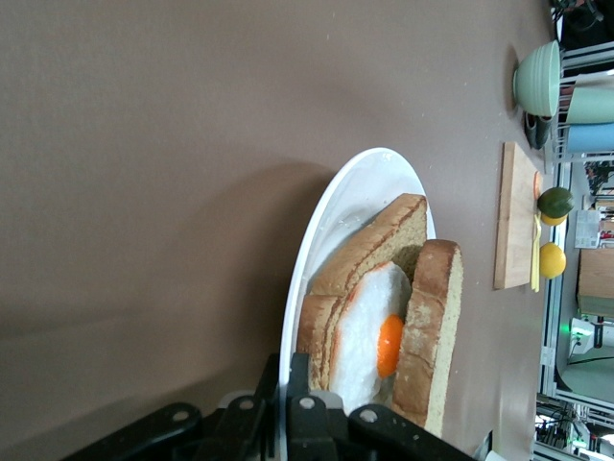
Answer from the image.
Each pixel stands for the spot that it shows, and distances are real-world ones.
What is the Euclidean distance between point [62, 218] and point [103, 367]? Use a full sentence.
The actual distance between point [62, 218] and point [103, 367] is close to 5.5 centimetres.
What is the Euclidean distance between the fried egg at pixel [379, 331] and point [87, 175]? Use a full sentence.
The actual distance between the fried egg at pixel [379, 331] and point [87, 175] is close to 15.6 centimetres.
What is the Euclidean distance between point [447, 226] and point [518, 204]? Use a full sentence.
The actual distance between point [447, 226] and point [518, 204] is close to 31.5 centimetres.
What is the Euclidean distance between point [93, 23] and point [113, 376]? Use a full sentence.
The actual distance between point [93, 23] and point [113, 376] is close to 12.4 centimetres.
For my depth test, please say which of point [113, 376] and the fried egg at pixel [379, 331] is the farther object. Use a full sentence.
Of point [113, 376] and the fried egg at pixel [379, 331], the one sitting further away is the fried egg at pixel [379, 331].
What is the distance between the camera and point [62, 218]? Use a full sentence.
In camera coordinates, point [62, 218] has a depth of 12.0 centimetres.
